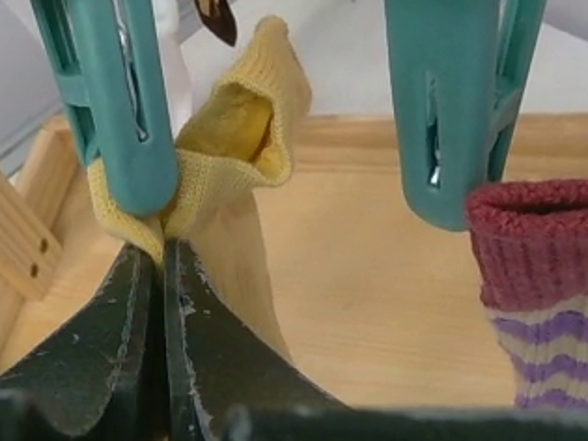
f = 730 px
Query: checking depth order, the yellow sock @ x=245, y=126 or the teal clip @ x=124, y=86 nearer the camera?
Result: the teal clip
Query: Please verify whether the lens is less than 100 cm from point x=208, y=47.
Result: yes
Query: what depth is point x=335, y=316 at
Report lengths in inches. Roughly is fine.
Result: 19 in
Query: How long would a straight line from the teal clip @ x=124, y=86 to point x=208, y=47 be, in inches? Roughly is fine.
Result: 22 in
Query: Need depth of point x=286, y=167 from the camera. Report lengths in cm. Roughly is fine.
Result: 15 cm
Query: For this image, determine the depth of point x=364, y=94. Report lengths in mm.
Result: 592 mm
